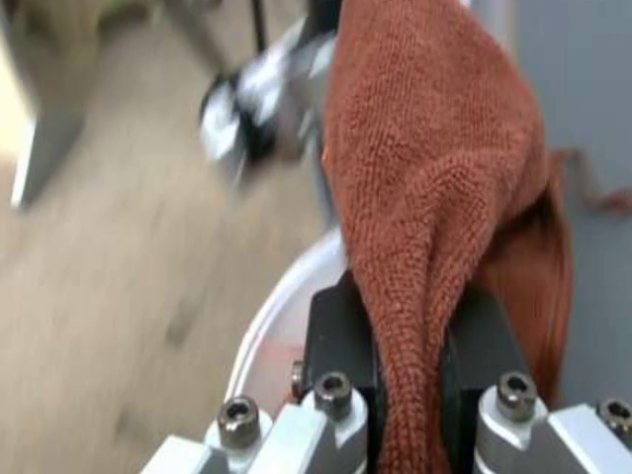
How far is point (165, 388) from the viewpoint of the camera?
104.5cm

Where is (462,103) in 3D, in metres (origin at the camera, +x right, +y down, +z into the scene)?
(0.041, -0.027, 0.130)

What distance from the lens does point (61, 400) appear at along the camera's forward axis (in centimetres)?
105.1

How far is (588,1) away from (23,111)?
147.1cm

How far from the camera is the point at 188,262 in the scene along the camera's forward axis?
4.057ft

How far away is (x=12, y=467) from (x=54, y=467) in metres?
0.085

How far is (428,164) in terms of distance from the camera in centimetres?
11.9

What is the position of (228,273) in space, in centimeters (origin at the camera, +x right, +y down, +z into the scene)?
(-21.0, 7.1, 120.7)

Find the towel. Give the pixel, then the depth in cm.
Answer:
[434, 154], 12.1 cm

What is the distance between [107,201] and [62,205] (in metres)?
0.122

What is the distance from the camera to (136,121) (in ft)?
5.139

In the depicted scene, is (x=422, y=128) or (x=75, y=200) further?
(x=75, y=200)

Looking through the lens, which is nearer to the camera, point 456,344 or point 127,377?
point 456,344

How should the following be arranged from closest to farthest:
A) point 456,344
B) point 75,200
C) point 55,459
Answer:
point 456,344, point 55,459, point 75,200

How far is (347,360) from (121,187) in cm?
141.8

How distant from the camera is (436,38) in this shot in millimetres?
136

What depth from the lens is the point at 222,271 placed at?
121.2 centimetres

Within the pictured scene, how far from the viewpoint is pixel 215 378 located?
1046 millimetres
